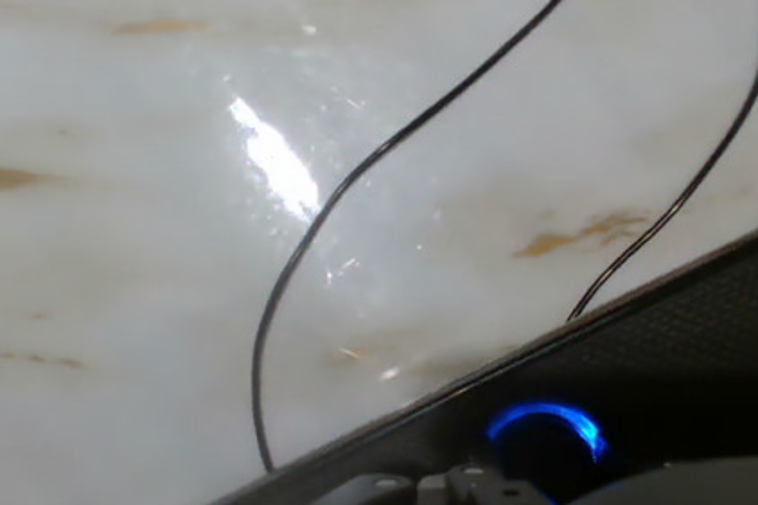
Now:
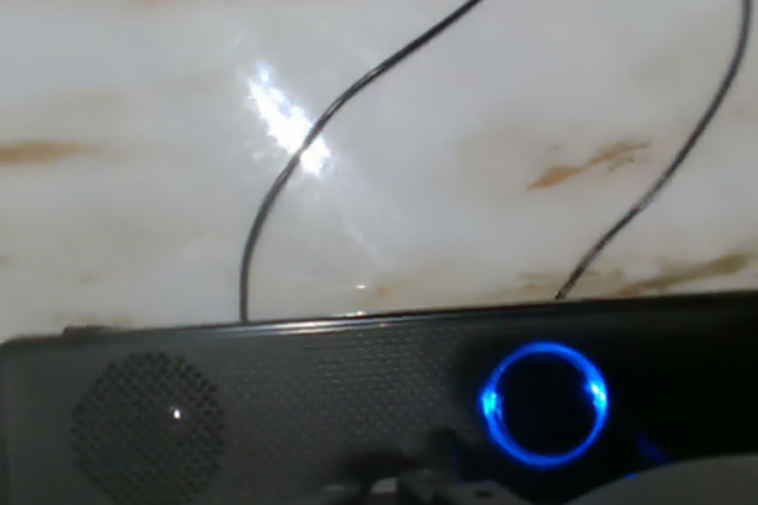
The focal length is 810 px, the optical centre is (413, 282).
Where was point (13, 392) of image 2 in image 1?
moved
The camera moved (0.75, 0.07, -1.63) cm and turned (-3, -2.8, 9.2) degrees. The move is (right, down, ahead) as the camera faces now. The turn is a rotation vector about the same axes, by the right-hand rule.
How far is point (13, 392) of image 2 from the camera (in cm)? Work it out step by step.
Match in image 1: it moved, so can't triangulate
Depth ~ 23.3 cm
